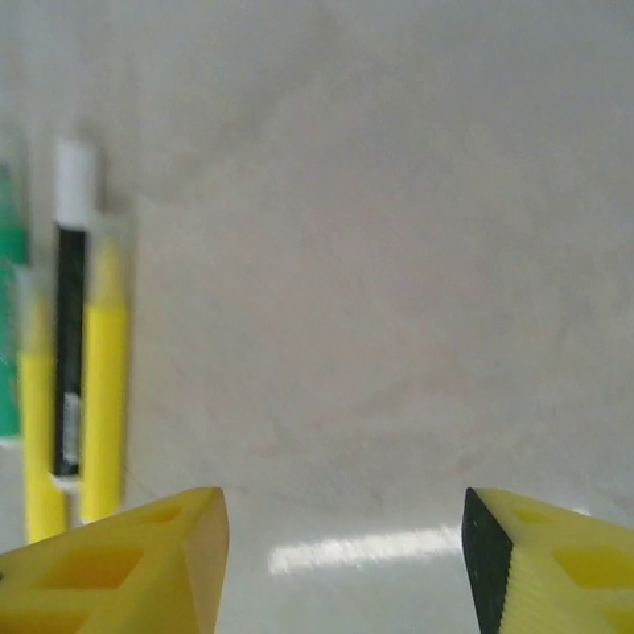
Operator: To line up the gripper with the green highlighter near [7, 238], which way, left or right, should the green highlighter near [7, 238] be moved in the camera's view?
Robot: right
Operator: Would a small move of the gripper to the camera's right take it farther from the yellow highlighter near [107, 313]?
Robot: yes
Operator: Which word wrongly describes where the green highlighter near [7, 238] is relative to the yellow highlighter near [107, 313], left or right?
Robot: right
